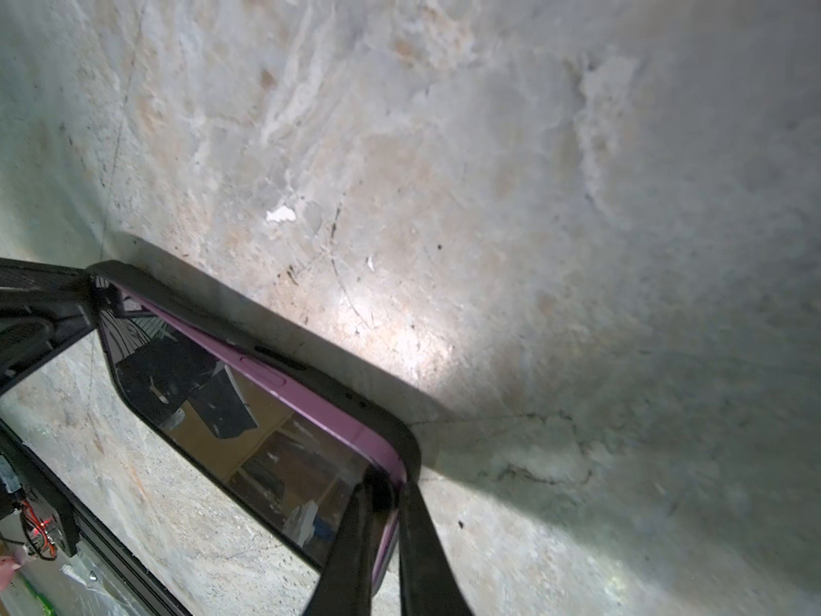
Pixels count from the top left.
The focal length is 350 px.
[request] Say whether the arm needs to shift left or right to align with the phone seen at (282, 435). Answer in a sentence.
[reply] The side of the gripper that the phone seen at (282, 435) is on is the left.
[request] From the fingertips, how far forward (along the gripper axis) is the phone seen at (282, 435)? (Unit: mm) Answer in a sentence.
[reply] To be level with the phone seen at (282, 435), the gripper must still advance 26 millimeters.
